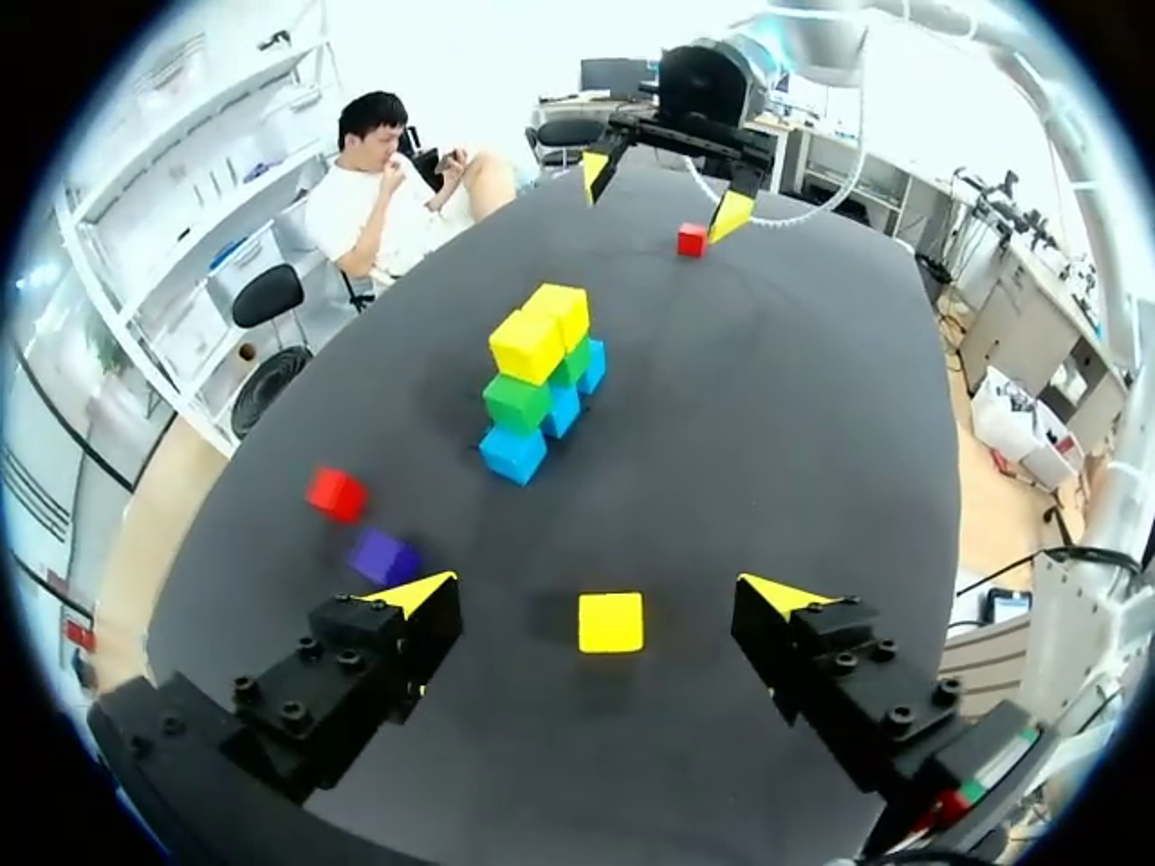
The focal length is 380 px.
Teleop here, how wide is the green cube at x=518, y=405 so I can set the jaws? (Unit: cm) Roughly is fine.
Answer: 4 cm
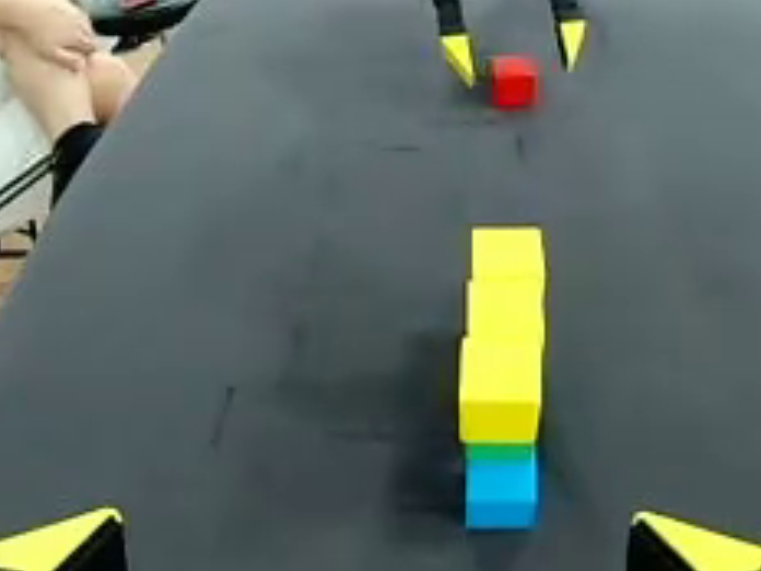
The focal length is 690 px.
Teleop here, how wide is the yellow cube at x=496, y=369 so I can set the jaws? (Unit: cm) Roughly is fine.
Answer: 3 cm
